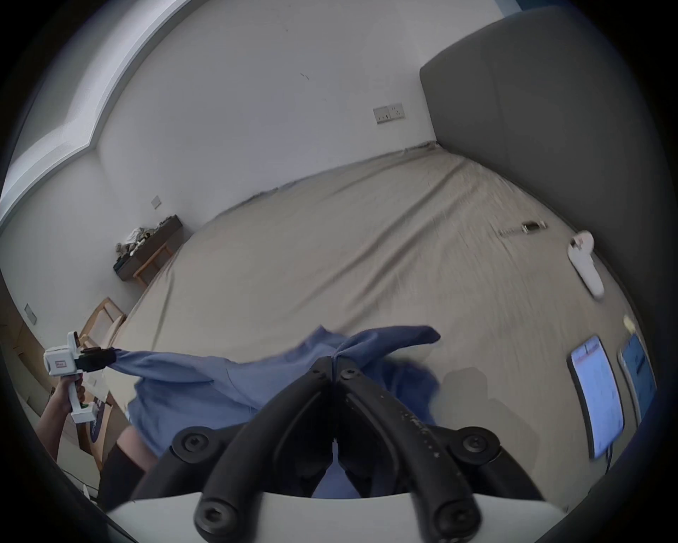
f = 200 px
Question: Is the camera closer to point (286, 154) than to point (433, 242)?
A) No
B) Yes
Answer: A)

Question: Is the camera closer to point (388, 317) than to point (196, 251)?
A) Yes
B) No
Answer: A)

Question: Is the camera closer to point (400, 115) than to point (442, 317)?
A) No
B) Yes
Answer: A)

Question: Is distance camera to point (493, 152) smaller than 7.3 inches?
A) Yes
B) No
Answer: B)

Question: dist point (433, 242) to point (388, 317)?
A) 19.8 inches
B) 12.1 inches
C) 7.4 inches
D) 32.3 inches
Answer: C)

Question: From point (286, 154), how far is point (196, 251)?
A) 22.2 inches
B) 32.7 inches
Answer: B)

